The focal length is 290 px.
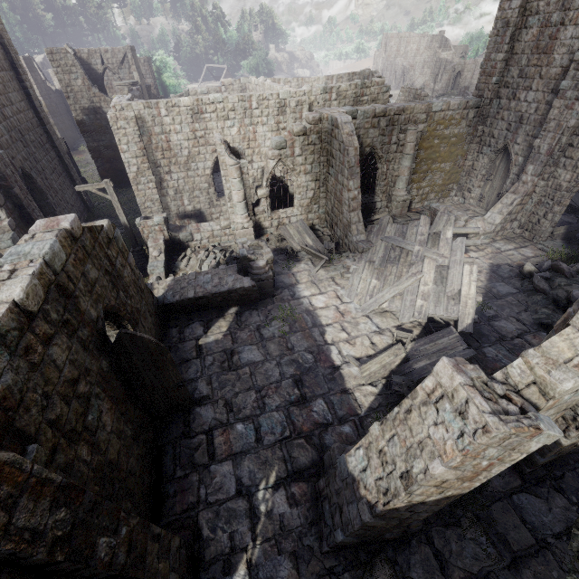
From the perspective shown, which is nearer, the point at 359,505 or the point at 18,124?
the point at 359,505

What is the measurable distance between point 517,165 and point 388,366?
14.4 meters

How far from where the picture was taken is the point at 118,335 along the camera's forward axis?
21.3ft

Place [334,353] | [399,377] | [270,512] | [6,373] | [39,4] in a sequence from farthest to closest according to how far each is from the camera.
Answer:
[39,4] > [334,353] > [399,377] > [270,512] > [6,373]

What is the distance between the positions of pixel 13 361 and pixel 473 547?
9.29m

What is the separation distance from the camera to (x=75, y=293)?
568 centimetres

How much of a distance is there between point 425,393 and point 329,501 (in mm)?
3584

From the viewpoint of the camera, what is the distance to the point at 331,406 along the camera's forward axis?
29.1 ft

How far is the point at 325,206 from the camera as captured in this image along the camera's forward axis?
17.3m

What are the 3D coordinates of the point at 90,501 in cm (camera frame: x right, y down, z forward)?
(-263, 281, 384)

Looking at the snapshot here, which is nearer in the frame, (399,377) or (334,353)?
(399,377)

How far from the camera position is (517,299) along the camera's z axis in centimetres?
1223

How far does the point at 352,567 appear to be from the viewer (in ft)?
20.0

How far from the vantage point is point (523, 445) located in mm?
4418

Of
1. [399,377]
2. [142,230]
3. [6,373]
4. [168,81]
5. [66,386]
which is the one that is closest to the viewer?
[6,373]

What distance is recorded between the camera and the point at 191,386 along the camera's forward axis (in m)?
9.68

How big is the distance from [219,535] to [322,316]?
759 cm

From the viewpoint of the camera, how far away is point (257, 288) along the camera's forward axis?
11.8 metres

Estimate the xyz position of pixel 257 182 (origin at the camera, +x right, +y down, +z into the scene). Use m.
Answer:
(-2.15, -7.17, 19.36)

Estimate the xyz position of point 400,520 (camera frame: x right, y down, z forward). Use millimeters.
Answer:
(2177, 4541, 5688)

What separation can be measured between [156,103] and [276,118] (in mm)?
6606

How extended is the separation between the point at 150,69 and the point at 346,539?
5033cm

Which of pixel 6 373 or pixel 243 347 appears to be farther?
pixel 243 347
